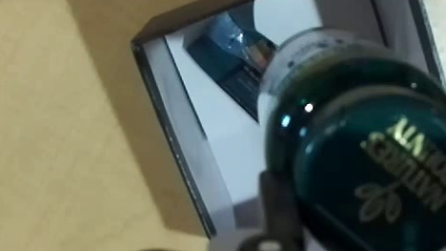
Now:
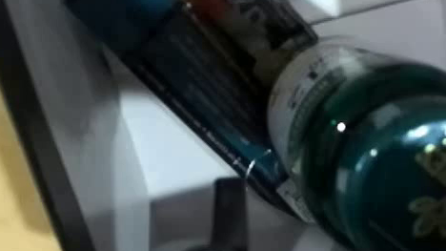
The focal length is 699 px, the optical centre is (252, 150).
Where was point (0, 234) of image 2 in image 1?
[138, 224]
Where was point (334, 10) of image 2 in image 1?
hidden
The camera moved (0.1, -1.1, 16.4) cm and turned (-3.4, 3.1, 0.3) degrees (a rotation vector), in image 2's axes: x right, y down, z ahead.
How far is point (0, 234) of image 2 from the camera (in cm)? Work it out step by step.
Same point in image 1: (138, 224)
Lens distortion: small
With the camera's turn undone = (138, 224) rotated by (3.4, -3.1, -0.3) degrees = (100, 184)
Parallax in x = 100 - 0 = 100 px
Pixels from centre = 100 - 252 = -152 px
Depth = (focal length × move right - pixels from centre × move ahead) / parallax = (699 × 0.1 - (-152) × 16.4) / 100 = (69.9 - (-2492.8)) / 100 = 2562.7 / 100 = 25.6 cm
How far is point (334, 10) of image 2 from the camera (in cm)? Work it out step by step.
Same point in image 1: hidden, so can't triangulate
Depth by eye ≈ 23.7 cm
